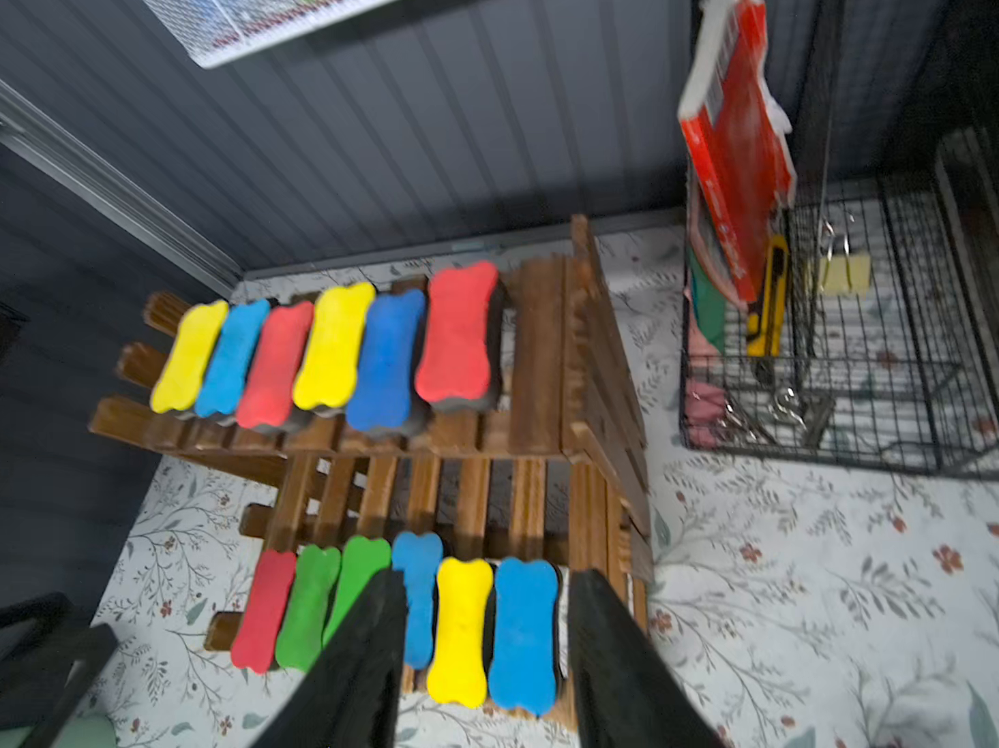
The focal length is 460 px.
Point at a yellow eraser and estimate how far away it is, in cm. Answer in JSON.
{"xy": [459, 684], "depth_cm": 26.7}
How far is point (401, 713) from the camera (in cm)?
42.6
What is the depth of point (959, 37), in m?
0.36
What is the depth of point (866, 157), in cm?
48.3
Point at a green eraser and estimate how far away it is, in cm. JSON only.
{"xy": [318, 562], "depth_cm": 33.2}
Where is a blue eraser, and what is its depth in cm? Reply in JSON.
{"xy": [522, 672], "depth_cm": 25.9}
